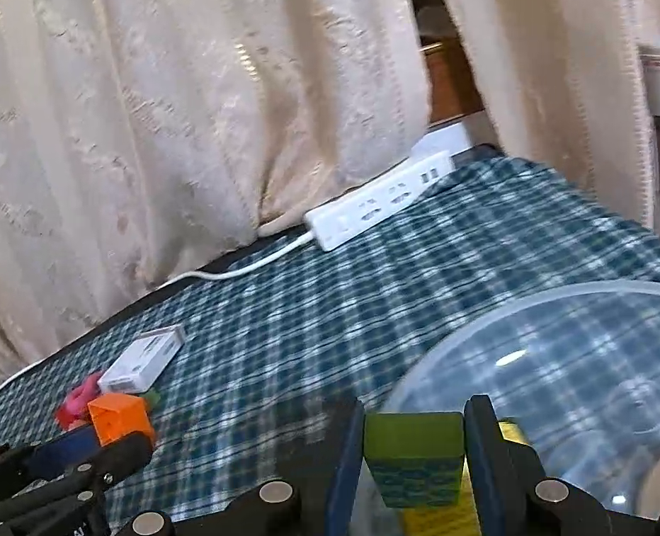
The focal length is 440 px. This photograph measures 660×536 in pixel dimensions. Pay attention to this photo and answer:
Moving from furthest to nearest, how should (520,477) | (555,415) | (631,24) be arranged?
1. (631,24)
2. (555,415)
3. (520,477)

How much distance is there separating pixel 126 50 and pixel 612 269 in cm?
51.0

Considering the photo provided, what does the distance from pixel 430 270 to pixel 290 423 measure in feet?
0.580

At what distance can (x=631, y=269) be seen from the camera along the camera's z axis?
0.255 metres

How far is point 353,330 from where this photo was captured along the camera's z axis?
34.5 centimetres

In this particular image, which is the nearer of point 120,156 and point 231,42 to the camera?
point 231,42

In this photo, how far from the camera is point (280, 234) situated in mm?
587

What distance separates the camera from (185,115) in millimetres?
453

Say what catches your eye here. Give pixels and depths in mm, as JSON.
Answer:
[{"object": "green block", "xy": [413, 459], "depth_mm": 109}]

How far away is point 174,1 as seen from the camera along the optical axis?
1.330ft

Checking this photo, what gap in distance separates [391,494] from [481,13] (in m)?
0.547

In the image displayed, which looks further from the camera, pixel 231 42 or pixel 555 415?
pixel 231 42

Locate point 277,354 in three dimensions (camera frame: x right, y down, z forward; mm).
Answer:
(-46, 72, 366)

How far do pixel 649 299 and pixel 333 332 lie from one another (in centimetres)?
24.0

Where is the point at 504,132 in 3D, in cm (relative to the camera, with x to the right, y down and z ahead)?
(22.4, -18.4, 52.7)

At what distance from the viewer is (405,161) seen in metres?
0.509

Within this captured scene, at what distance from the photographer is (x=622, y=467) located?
0.155 metres

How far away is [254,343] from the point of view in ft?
1.309
